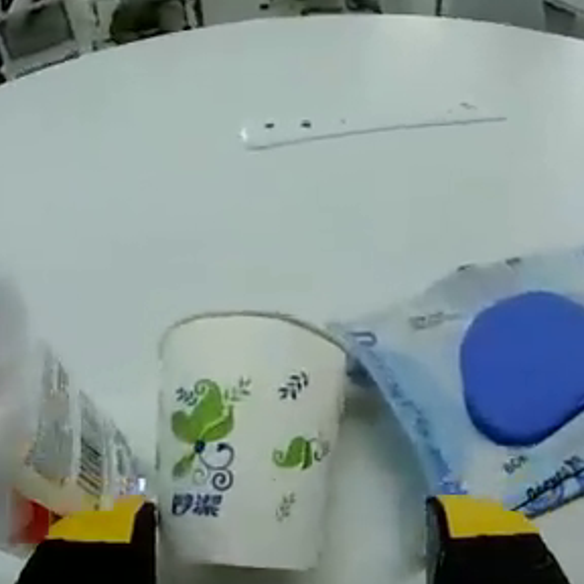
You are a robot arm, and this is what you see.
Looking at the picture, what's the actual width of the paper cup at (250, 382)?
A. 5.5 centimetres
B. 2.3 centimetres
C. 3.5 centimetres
A
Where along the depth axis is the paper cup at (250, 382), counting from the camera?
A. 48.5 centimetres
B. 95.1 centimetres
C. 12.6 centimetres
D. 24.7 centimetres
C
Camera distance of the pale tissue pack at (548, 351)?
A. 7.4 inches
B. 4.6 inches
A
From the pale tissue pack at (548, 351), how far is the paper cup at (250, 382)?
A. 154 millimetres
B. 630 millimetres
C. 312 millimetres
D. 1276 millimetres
A
